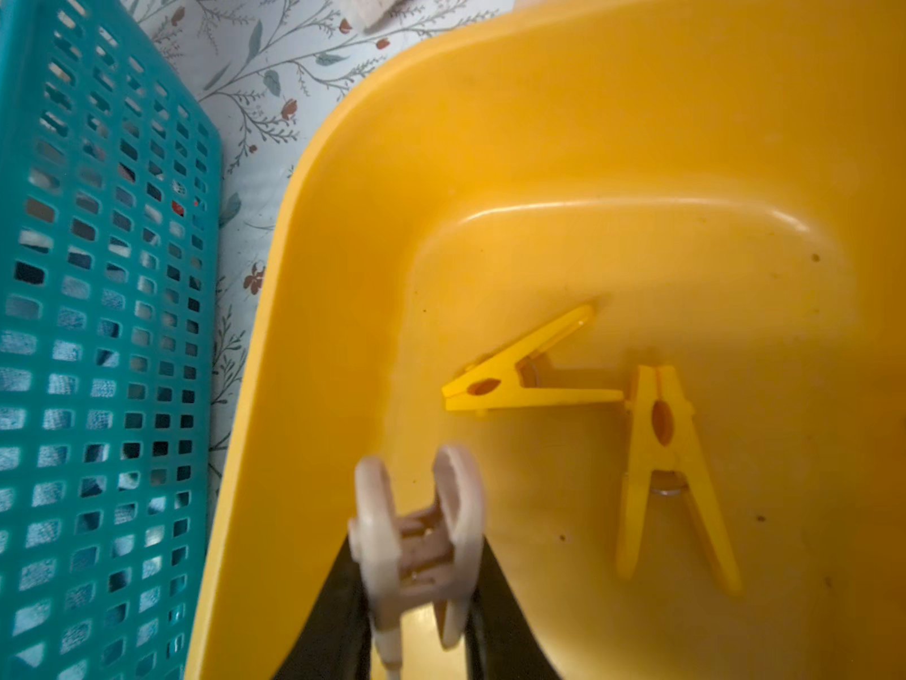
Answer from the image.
To end up at the yellow tray at <348, 296>, does the beige clothespin at <416, 531> have to move farther from the camera or closer to it?
Answer: Farther.
relative to the yellow tray at <348, 296>, is the beige clothespin at <416, 531> down or up in the photo
Answer: Down.
Is the yellow tray at <348, 296> on the left-hand side of the gripper? Yes or no?
Answer: Yes.
